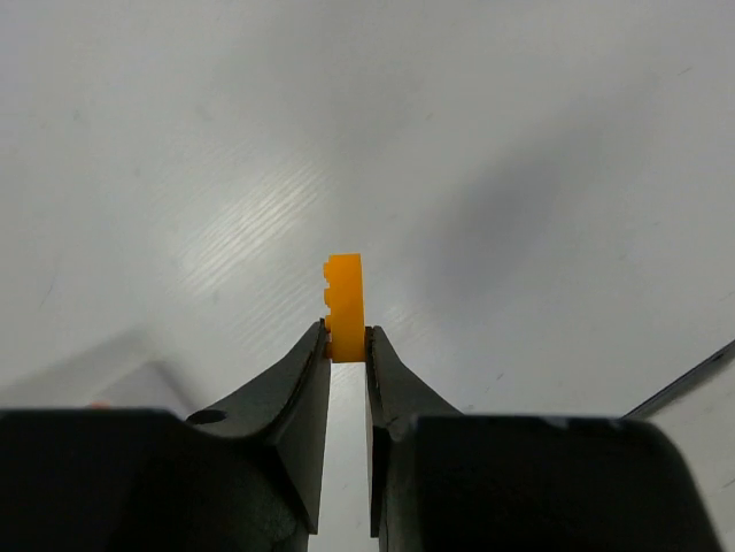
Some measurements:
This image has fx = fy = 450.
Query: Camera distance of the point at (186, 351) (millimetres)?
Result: 346
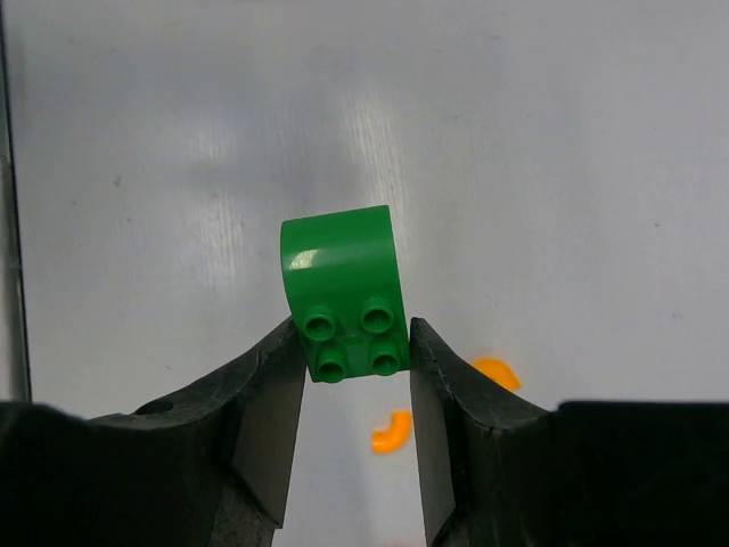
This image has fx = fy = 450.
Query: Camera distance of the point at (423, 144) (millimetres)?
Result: 396
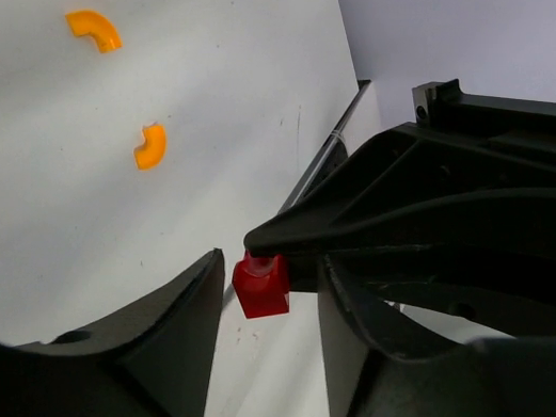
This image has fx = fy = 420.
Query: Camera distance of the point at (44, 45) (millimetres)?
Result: 290
